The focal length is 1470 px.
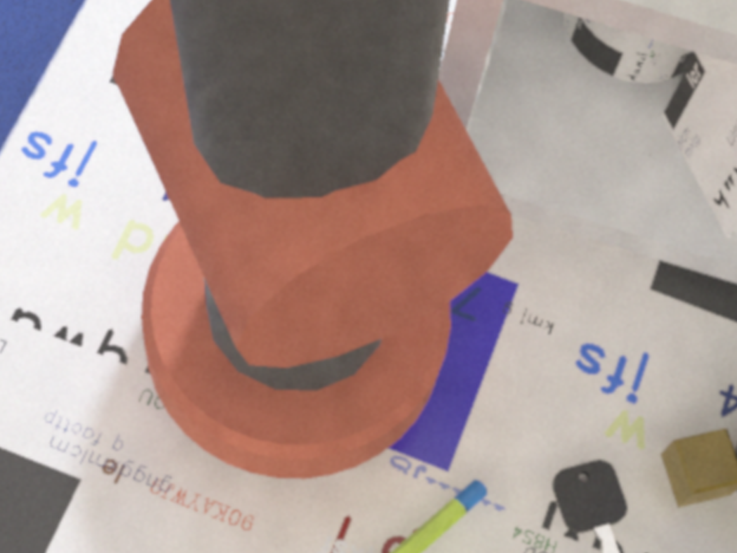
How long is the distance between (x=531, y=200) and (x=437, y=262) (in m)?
0.180

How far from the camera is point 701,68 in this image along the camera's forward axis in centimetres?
57.5

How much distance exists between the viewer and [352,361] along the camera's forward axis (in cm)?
52.8

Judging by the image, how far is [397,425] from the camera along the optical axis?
54.4cm

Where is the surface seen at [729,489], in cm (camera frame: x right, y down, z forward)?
(13.8, 8.2, 55.9)

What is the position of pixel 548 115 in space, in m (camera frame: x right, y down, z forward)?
(0.076, -0.068, 0.617)

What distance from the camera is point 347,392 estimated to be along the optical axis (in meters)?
0.540

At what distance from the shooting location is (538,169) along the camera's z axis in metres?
0.607

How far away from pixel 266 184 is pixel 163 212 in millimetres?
221

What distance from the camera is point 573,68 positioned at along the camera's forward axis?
62.7 centimetres

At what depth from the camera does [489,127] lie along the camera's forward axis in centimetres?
61.3

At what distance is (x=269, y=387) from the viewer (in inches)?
21.22

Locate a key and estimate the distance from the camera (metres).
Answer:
(592, 505), 0.563 metres

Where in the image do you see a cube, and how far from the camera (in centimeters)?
(703,467), 55.3 centimeters
